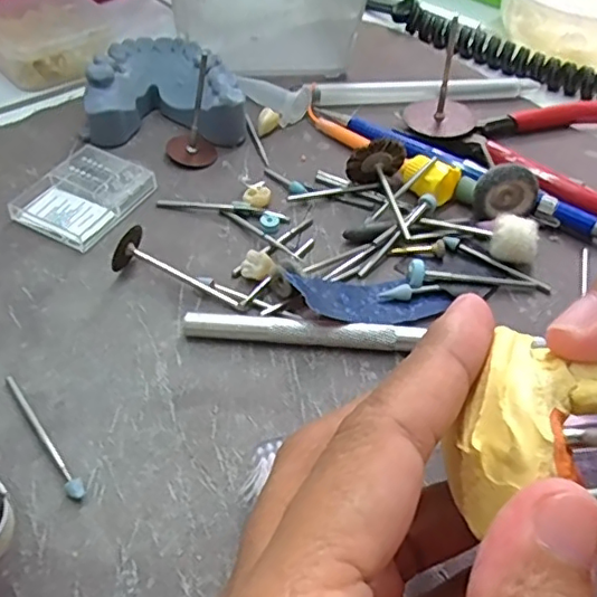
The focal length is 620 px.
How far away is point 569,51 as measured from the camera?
320mm

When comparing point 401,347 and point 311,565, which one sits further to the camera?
point 401,347

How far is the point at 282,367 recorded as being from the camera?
0.640ft

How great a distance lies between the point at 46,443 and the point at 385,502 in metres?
0.110

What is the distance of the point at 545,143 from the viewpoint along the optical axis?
29.4 cm

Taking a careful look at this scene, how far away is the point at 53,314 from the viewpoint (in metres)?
0.201

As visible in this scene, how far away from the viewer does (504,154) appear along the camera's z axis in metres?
0.269

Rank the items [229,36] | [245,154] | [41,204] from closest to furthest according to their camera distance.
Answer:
[41,204]
[245,154]
[229,36]

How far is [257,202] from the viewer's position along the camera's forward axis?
24.1 cm

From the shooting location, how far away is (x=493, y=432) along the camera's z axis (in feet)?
0.375

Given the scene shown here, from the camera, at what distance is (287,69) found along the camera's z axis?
0.313 metres

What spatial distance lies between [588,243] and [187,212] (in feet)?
0.518

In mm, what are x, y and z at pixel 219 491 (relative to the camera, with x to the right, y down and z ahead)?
(-21, 51, 166)

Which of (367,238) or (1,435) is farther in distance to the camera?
(367,238)

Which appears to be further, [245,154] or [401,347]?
[245,154]

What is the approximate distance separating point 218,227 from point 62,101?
112 mm

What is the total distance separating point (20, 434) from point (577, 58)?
0.311 meters

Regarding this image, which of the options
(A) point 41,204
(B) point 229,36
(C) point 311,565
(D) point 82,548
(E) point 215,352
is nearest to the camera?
(C) point 311,565

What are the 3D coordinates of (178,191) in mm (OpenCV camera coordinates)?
(-48, -42, 247)

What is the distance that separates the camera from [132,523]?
0.520ft

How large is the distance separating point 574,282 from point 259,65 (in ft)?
0.603

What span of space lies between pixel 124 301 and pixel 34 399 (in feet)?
0.143

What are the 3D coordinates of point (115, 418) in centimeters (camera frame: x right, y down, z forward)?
(-5.2, 3.4, 17.8)
